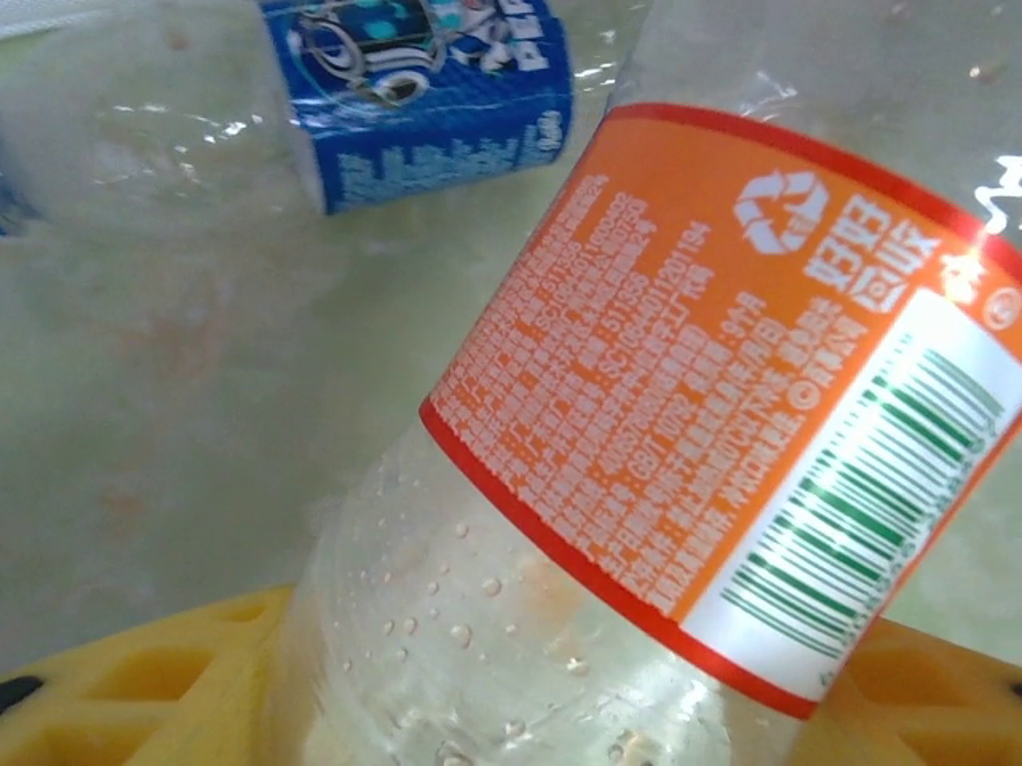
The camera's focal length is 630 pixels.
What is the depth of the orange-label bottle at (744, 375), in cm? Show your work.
Physical span ≈ 4.3 cm
Endpoints: (602, 597), (878, 167)
Span in pixels = √((878 - 602)² + (597 - 167)²) = 511 px
Distance from the camera = focal length · physical span / span in pixels = 630 · 4.3 / 511 = 5.3 cm
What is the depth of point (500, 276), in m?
0.214
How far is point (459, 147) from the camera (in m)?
0.177
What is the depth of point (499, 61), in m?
0.171
